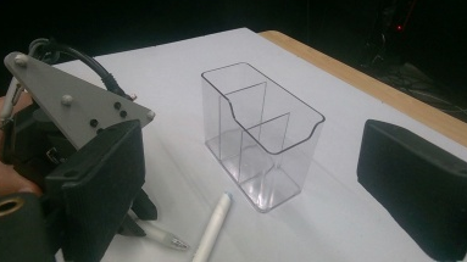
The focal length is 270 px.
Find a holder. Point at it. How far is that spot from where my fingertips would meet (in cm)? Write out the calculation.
Where the fingertips would meet: at (244, 131), depth ≈ 11.2 cm
Holder: at (263, 134), depth ≈ 26.6 cm
Ahead = object depth - fingertip depth = 26.6 - 11.2 = 15.4 cm
Right of the fingertips ≈ 3.2 cm
Down from the fingertips ≈ 1.3 cm
Distance = √(ahead² + right² + down²) = √(15.4² + 3.2² + 1.3²) = 15.8 cm
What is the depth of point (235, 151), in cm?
27.0
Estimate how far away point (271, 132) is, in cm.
26.9
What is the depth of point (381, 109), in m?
0.42
